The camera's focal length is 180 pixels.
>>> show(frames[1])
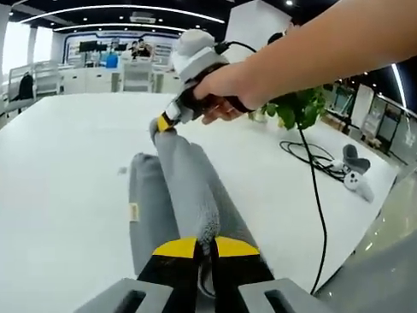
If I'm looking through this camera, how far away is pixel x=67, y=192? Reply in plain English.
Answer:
25.3 cm or so.
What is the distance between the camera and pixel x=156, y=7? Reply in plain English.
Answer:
373.1 cm, roughly.
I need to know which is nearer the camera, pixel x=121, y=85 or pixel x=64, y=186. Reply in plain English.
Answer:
It looks like pixel x=64, y=186 is nearer.
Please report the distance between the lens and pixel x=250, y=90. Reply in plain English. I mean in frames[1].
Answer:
Estimated at 20.0 cm.
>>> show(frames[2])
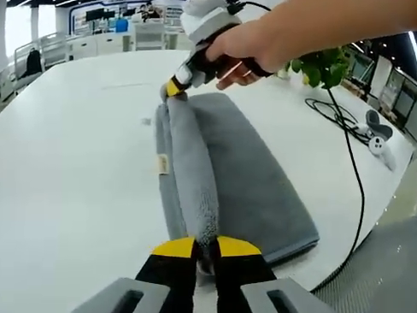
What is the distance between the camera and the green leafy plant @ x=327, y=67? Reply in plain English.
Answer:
Depth: 51.0 cm.
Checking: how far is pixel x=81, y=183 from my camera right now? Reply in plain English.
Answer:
About 20.3 cm from the camera.
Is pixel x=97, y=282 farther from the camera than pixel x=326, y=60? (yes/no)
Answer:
No.
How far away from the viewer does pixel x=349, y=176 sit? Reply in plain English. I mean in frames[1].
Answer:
I'd say 47.2 cm.
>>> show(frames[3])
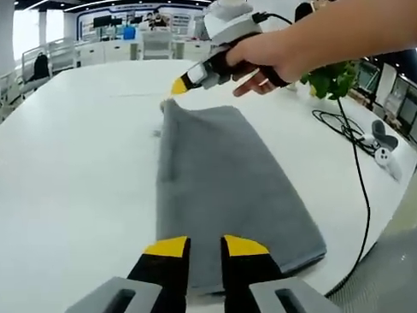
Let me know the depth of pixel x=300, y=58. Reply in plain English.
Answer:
It's roughly 15.8 cm from the lens.
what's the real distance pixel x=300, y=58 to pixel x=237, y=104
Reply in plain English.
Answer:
Estimated: 35.5 cm.
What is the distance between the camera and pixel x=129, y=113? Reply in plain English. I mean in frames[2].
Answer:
Depth: 34.9 cm.
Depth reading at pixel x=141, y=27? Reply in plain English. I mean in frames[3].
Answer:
The depth is 248.7 cm.
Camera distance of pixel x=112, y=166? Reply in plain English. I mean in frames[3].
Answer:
25.7 cm.
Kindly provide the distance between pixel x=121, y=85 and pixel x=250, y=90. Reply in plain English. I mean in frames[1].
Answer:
Roughly 270.3 cm.
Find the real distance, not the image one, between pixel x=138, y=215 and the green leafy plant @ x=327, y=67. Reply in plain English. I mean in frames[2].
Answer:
73.5 cm or so.
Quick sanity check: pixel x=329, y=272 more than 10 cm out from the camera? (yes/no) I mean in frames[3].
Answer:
Yes.
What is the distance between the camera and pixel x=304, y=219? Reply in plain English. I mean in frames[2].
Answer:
Around 17.9 cm.
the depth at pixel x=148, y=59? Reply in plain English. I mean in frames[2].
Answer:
I'd estimate 72.7 cm.
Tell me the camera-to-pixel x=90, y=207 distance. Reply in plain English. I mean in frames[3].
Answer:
Around 19.4 cm.
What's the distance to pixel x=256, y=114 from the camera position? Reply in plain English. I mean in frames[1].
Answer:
About 83.8 cm.
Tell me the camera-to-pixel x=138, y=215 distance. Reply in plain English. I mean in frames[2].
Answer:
I'd estimate 18.9 cm.
